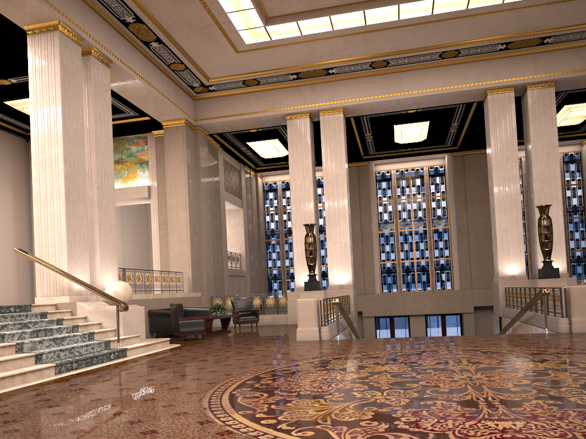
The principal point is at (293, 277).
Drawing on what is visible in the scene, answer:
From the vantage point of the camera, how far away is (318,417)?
3781 millimetres

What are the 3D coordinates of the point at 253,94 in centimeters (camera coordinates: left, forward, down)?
(120, 1539, -560)

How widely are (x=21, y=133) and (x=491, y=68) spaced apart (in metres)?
14.3

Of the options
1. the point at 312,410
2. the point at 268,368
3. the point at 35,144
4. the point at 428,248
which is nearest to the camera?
the point at 312,410

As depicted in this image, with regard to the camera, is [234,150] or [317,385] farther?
[234,150]

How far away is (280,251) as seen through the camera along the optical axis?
2285 centimetres

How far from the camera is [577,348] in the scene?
6.74m

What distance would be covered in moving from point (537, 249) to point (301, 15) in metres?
8.67

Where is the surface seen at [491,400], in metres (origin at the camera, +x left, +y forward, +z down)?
(-1.59, 4.03, 0.99)

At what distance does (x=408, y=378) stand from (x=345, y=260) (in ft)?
32.1

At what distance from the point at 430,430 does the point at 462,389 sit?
1381 millimetres

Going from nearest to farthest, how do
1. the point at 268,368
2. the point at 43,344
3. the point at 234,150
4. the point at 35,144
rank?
the point at 268,368
the point at 43,344
the point at 35,144
the point at 234,150

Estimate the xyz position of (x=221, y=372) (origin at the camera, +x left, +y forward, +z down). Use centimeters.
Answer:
(88, 622, 117)

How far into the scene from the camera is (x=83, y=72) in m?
10.7

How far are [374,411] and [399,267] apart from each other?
60.1 ft

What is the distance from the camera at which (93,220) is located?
1059cm

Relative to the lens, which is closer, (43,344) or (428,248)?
(43,344)

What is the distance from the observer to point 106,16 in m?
11.1

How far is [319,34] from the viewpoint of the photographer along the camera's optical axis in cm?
1249

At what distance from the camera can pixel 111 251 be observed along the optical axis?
1102cm

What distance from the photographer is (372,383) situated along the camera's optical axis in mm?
5044

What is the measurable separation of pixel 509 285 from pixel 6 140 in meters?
15.6

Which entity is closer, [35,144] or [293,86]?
[35,144]
